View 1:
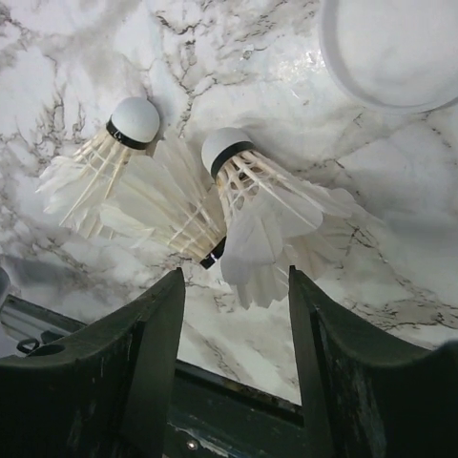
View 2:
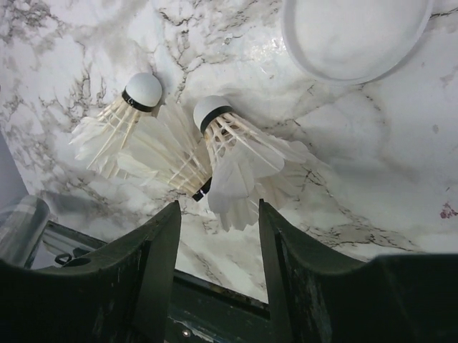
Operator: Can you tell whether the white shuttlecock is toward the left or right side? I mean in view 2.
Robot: left
